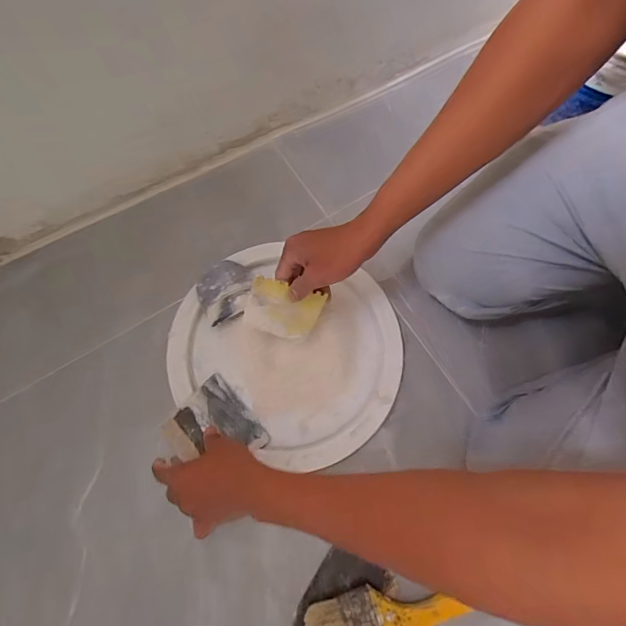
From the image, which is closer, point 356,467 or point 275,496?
point 275,496

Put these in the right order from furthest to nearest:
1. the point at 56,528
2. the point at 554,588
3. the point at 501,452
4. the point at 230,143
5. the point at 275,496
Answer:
the point at 230,143
the point at 56,528
the point at 501,452
the point at 275,496
the point at 554,588

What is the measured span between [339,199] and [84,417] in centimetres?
46.6

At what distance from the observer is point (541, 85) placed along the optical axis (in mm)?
313

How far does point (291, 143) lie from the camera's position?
0.643 metres

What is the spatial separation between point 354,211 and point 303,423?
12.67 inches

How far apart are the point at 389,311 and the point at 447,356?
9.6 cm

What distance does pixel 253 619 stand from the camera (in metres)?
0.436

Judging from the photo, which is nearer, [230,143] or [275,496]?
[275,496]

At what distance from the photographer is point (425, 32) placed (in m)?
0.641

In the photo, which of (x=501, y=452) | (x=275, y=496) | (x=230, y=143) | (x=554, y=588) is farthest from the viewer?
(x=230, y=143)

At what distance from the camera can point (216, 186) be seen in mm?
613

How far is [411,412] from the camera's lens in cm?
50.8

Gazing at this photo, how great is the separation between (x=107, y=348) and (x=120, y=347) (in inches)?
0.58

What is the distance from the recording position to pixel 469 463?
426 mm

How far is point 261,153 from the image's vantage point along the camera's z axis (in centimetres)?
62.9

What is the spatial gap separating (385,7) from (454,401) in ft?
1.902

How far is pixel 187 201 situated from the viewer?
1.972 ft

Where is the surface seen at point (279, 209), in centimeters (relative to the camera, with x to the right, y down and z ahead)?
(-5.2, -15.9, 61.1)

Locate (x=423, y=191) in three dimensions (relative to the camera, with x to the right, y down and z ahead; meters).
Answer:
(0.106, -0.116, 0.379)

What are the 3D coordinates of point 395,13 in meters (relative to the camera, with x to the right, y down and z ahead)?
(0.125, -0.457, 0.602)

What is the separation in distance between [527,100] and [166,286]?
0.468 metres

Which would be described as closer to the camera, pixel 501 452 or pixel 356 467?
pixel 501 452
